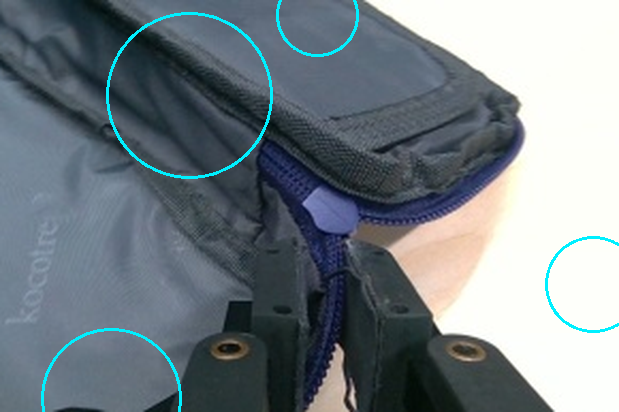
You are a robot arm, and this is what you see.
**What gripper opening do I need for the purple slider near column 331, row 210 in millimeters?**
14 millimetres

